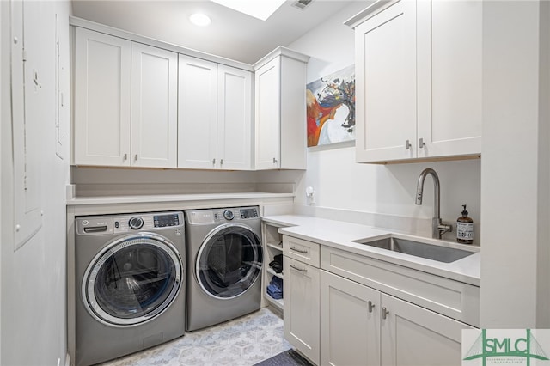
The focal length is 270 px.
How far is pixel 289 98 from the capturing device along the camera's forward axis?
2.63 metres

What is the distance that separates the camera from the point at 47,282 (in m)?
0.95

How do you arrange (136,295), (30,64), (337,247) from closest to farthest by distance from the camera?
(30,64) → (337,247) → (136,295)

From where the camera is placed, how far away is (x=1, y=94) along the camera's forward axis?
1.41 ft

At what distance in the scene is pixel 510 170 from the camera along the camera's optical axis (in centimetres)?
90

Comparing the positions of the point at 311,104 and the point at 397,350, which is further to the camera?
the point at 311,104

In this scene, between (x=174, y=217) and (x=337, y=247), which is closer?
(x=337, y=247)

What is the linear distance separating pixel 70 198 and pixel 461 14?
2.51 meters

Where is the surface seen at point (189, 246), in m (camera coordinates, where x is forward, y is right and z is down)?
(2.12, -0.68, 0.50)

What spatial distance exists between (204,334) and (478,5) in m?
2.68

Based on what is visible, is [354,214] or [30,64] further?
[354,214]

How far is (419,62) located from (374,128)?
42cm

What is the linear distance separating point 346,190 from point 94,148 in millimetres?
2090

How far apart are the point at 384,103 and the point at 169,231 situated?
5.71 feet

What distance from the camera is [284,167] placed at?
8.56ft

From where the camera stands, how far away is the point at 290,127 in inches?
104

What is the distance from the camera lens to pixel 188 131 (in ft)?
8.50

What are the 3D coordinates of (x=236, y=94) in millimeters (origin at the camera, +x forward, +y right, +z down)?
(2854, -407, -946)

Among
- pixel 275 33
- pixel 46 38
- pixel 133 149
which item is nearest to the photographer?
pixel 46 38

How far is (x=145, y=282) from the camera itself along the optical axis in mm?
1960

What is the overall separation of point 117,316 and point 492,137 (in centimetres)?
231

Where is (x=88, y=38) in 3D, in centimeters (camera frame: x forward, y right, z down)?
(209, -146, -113)

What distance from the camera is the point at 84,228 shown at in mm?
1763
